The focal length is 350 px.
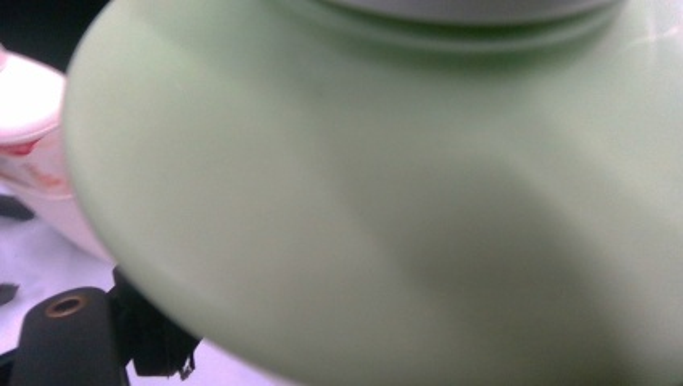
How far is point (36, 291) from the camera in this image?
0.298 metres

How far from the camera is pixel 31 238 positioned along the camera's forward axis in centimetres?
32.7

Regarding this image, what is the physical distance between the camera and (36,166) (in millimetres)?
196

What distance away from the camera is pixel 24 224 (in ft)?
1.103

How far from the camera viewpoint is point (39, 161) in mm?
194

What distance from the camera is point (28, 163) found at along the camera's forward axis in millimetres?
193

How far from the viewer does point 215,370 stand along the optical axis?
26.6 cm

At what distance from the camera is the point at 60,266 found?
12.31 inches
